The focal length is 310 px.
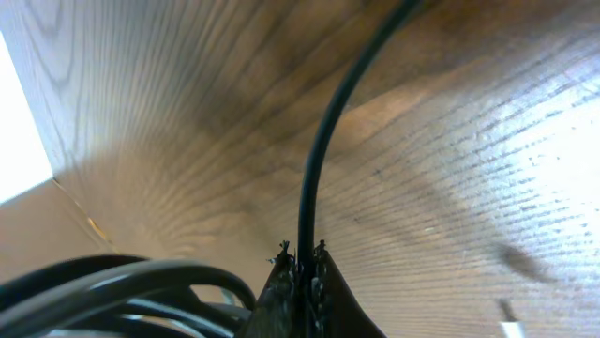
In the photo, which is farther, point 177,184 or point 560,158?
point 177,184

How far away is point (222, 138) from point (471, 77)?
14.8cm

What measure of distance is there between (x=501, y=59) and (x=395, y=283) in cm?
13.2

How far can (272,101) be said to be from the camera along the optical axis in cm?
15.5

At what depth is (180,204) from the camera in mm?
314

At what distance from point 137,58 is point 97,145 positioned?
22.2cm

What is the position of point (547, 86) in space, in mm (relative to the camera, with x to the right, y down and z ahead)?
(72, -23, 87)

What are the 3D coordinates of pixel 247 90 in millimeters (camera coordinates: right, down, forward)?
(-27, -41, 162)

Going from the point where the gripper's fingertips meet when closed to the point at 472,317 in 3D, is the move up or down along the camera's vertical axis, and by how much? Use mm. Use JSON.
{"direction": "down", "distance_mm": 42}

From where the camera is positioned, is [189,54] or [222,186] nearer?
[189,54]

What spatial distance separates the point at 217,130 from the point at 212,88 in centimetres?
3.1

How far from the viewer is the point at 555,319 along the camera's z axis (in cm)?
12.7

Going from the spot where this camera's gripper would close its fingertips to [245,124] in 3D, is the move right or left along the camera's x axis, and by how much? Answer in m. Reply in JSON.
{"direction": "left", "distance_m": 0.030}

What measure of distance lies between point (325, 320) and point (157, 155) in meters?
0.263

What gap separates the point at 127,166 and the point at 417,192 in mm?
331

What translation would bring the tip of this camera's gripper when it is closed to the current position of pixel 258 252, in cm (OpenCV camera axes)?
(-3.4, 3.9, 17.0)

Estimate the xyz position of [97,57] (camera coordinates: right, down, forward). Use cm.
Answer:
(-16.1, -8.9, 24.4)

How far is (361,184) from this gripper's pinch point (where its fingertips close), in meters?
0.069

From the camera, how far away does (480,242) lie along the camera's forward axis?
0.421 ft

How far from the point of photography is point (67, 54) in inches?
10.87

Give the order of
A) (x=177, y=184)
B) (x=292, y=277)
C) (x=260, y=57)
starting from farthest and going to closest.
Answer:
(x=177, y=184)
(x=260, y=57)
(x=292, y=277)

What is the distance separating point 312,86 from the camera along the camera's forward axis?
0.135 m

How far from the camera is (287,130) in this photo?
0.161m

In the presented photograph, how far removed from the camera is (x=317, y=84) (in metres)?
0.134

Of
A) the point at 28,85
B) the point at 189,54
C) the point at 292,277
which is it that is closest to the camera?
the point at 292,277

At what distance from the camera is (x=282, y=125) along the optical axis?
0.161 m
